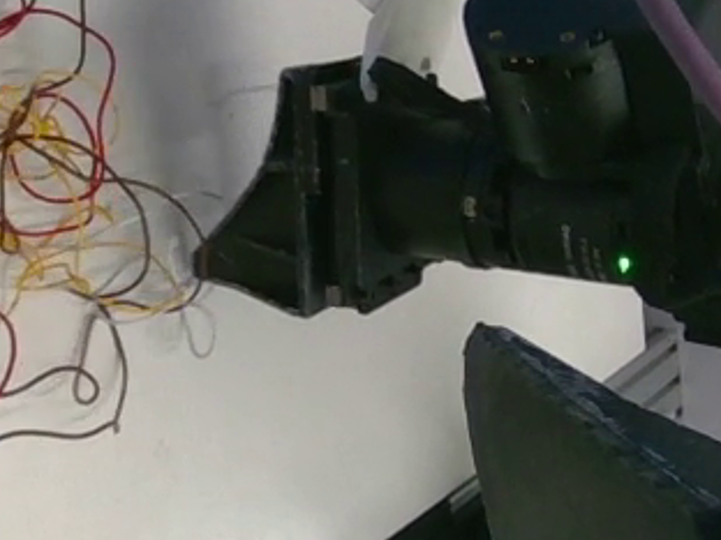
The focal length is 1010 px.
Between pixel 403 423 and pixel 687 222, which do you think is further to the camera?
pixel 403 423

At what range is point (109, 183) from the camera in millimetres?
429

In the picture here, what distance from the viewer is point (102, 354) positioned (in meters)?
0.431

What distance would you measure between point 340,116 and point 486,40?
0.257 feet

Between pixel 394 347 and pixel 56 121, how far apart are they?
26.3cm

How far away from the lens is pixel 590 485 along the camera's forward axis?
0.103 m

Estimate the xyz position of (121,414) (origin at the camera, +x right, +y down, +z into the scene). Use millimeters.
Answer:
(-109, 65, 443)

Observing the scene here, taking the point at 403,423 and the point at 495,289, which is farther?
the point at 495,289

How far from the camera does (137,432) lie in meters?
0.450

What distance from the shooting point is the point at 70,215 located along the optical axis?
414 mm

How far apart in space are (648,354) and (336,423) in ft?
1.297

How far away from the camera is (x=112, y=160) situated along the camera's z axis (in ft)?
1.409

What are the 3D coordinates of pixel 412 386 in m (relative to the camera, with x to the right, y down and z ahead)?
(0.028, 0.069, 0.612)

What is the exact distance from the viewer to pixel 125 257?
0.439m

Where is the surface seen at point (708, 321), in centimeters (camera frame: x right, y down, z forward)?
(10.2, 1.5, 31.7)

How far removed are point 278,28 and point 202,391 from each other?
188mm

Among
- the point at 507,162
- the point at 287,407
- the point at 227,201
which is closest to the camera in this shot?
the point at 507,162

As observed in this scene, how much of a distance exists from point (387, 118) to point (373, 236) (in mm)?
46

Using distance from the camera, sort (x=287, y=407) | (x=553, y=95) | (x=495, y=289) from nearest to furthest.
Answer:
1. (x=553, y=95)
2. (x=287, y=407)
3. (x=495, y=289)

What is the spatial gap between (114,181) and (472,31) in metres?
0.186

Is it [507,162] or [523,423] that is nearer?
[523,423]

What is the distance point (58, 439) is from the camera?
0.416 metres

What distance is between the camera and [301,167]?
15.21 inches
